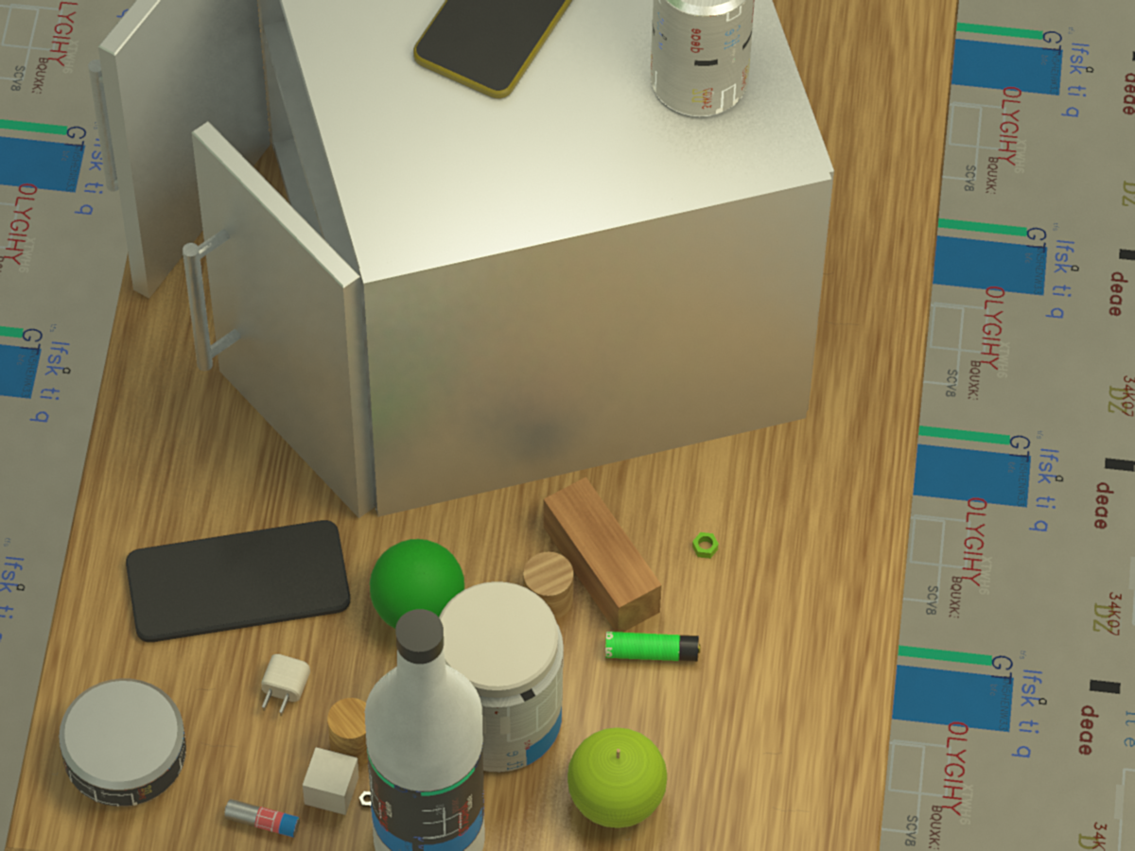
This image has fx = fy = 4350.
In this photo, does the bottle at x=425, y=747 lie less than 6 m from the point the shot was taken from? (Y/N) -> Y
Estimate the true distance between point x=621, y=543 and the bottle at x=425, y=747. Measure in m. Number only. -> 0.32
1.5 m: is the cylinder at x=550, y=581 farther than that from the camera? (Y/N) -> Y
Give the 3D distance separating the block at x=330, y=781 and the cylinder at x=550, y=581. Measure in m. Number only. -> 0.21
